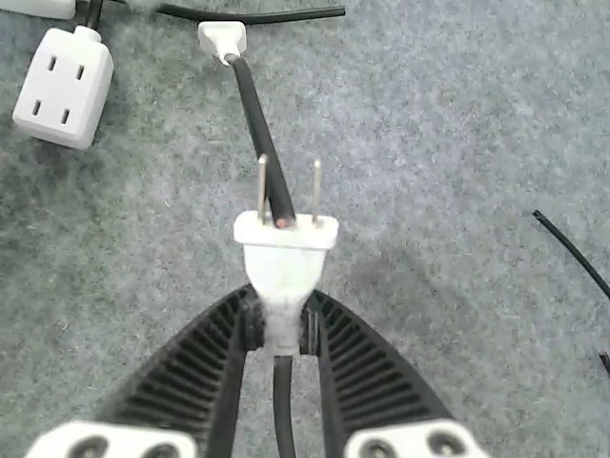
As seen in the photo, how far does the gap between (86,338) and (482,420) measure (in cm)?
21.6

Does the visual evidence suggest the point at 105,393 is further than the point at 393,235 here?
No

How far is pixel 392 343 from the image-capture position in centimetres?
23.9

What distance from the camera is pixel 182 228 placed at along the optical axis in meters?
0.22

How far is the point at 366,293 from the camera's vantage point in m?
0.24

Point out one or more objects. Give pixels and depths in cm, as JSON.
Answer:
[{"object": "white outlet socket", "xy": [62, 86], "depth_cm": 19.3}, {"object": "white two-prong plug", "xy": [287, 243], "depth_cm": 11.4}]

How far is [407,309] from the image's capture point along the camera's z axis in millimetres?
243

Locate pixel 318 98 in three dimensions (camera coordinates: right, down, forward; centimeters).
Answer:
(0.3, -7.4, 24.4)

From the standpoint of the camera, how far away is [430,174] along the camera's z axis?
25.6 cm

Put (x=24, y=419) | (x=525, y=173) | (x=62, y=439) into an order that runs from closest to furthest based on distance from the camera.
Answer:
(x=62, y=439) → (x=24, y=419) → (x=525, y=173)

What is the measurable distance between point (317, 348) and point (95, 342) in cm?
13.6

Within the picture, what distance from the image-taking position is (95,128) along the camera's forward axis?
0.688 feet

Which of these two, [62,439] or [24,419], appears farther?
[24,419]

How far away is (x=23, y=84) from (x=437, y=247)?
0.759 ft

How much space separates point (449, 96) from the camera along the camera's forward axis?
26.6 centimetres

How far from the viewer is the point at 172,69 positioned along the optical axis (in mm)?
226

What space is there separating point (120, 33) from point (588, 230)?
0.30 meters

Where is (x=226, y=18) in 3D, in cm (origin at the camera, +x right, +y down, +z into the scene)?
(-4.8, -11.4, 23.4)
